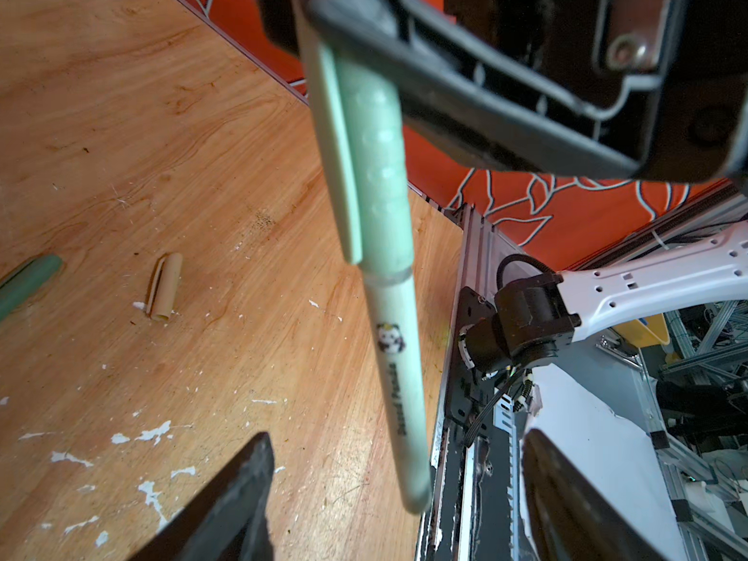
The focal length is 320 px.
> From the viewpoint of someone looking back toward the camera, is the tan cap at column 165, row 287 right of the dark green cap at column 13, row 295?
no
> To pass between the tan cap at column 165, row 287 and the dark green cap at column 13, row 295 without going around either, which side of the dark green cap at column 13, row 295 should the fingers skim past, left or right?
right
